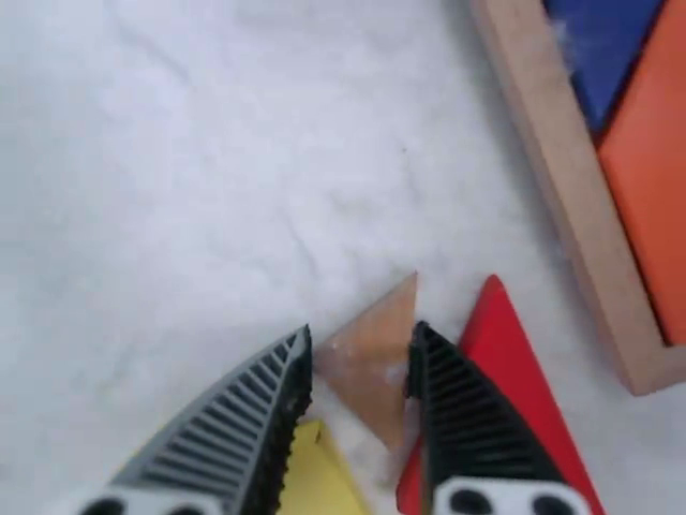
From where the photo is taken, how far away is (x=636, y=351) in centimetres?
11.0

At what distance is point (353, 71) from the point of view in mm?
106

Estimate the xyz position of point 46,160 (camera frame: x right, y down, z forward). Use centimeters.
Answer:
(-7.0, -2.3, 11.6)

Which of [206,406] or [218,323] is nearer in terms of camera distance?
[206,406]

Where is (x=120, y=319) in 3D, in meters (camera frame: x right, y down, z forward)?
(-0.058, 0.016, 0.127)

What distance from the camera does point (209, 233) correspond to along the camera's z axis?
0.119 m

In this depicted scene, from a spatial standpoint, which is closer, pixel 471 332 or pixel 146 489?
pixel 146 489

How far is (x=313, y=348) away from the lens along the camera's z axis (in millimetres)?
125

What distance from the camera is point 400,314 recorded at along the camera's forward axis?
4.56 inches

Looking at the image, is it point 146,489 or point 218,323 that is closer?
point 146,489

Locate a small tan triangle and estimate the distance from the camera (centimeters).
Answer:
(374, 359), 11.7 centimeters

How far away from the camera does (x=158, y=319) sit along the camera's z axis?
127 millimetres

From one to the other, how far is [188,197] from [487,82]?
7.3 centimetres

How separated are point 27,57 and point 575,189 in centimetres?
12.4

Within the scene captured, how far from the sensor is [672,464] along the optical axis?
0.423 ft

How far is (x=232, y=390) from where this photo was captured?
10.0cm

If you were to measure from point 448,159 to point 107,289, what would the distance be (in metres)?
0.091

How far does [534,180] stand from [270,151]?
2.38 inches
